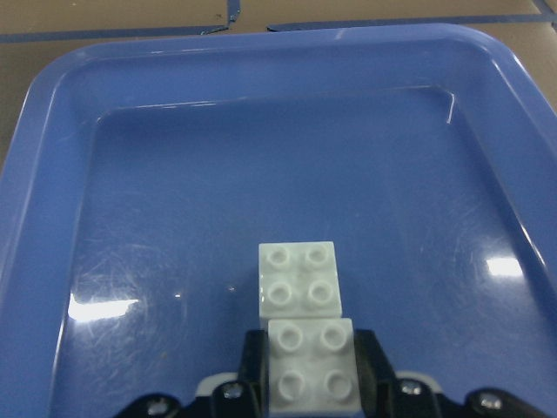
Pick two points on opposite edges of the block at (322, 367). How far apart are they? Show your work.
Physical size ≈ 3.0 cm
Edge pixels: (269, 368), (355, 367)
Size in the image = √((355 - 269)² + (368 - 367)²) = 86 px
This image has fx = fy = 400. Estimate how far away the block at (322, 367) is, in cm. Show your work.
Depth = focal length × physical size / size in the image = 400 × 3.0 / 86 = 14.0 cm
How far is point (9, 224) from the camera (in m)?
0.163
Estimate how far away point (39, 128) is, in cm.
19.3
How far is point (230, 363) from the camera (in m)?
0.162
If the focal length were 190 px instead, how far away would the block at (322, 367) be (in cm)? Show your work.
Depth = focal length × physical size / size in the image = 190 × 3.0 / 86 = 6.6 cm
